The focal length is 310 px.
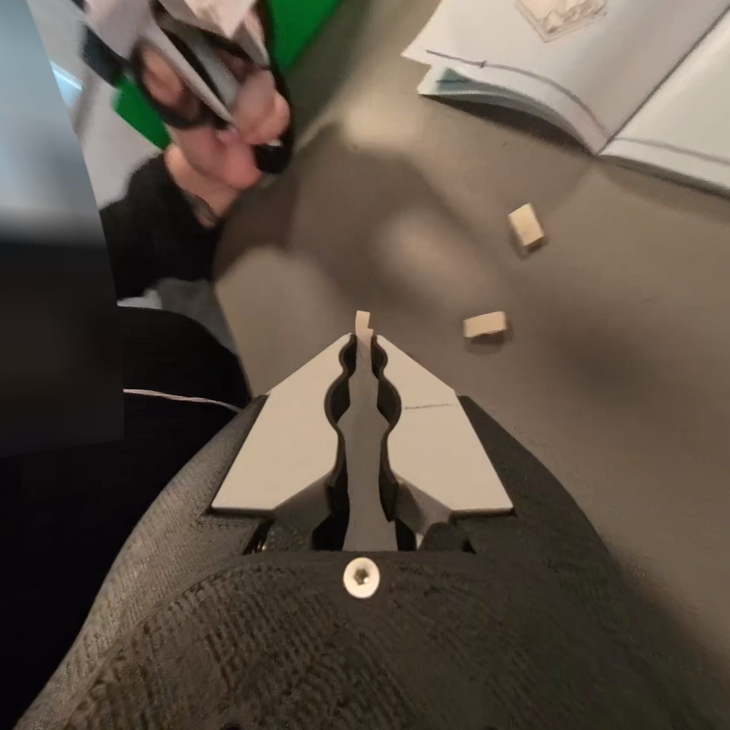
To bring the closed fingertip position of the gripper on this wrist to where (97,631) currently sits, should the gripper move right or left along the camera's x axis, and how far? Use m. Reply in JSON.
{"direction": "left", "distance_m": 0.041}

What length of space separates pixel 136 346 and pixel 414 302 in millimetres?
265

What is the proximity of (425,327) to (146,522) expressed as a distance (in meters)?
0.133

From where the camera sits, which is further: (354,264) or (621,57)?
(354,264)

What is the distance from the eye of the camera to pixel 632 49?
10.8 centimetres

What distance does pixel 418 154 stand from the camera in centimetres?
17.8

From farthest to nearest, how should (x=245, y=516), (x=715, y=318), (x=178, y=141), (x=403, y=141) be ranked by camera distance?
(x=178, y=141), (x=403, y=141), (x=715, y=318), (x=245, y=516)

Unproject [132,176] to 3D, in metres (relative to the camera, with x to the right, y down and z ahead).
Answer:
(-0.228, -0.185, 0.301)

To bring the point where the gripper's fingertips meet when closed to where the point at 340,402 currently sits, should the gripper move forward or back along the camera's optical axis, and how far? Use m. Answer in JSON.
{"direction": "back", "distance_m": 0.048}

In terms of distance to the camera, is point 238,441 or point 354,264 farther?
point 354,264

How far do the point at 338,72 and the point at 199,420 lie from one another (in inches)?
12.12

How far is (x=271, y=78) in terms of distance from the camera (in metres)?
0.199

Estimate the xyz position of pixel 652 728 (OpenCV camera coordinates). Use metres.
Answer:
(0.034, 0.043, 0.037)

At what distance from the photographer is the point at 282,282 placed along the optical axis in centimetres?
24.8

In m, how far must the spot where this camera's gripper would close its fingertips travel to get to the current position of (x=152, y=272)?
0.341

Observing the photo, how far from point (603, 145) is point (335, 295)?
5.78 inches

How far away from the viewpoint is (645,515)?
0.318 feet

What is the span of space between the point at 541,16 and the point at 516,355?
13.3 centimetres

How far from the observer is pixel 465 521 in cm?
6.3

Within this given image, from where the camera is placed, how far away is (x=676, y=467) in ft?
0.309

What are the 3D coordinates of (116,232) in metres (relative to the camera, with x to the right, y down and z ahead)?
(-0.267, -0.142, 0.329)

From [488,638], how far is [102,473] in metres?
0.261

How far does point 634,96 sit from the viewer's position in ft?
0.366

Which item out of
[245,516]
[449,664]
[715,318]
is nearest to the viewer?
[449,664]

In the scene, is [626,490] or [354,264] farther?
[354,264]

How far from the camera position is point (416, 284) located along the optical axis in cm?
16.6

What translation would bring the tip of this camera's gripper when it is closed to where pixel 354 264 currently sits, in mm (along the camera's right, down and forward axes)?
(-6, -52, 45)
